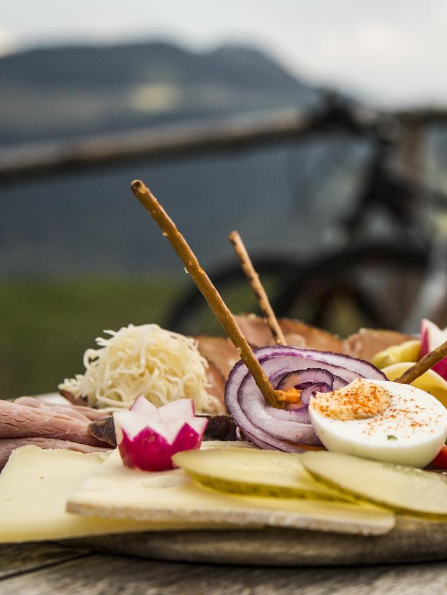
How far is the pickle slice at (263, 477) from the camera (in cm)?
52.6
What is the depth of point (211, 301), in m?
0.58
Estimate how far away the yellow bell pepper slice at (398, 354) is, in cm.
71.1
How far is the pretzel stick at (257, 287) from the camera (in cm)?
66.8
